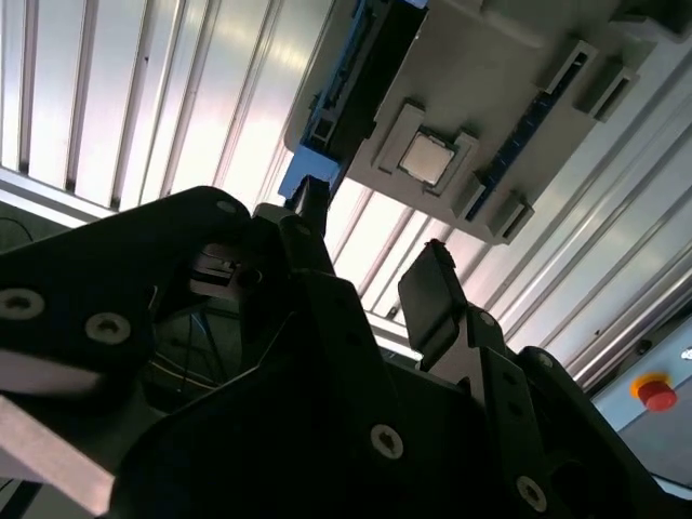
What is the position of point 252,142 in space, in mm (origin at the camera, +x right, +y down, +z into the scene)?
(-74, -94, 349)

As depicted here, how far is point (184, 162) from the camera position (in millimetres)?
361

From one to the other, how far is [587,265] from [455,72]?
219 millimetres

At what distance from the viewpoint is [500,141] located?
1.079ft

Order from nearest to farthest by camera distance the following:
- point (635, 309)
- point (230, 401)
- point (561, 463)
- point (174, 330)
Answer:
point (230, 401)
point (561, 463)
point (635, 309)
point (174, 330)

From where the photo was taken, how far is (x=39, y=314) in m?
0.06

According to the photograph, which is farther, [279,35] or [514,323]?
[514,323]

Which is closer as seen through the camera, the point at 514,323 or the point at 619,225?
the point at 619,225

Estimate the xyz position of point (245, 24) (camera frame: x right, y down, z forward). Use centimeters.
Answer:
(-7.0, -16.6, 30.3)

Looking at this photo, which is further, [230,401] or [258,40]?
[258,40]

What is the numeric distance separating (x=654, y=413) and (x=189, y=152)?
0.52 metres

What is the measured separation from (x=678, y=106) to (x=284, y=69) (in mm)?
295

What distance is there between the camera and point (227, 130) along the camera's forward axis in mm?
345

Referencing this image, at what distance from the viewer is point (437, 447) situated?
0.08m

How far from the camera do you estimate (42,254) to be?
7.1 cm

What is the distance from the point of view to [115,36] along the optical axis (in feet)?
1.02

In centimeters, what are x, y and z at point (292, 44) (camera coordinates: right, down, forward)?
(-3.7, -15.4, 30.9)

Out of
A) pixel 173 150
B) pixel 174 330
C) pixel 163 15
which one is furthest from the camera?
pixel 174 330

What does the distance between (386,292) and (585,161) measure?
205mm

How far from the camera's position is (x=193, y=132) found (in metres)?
0.35

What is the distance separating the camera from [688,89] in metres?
0.31

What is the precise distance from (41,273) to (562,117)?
344 millimetres

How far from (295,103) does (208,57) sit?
72mm
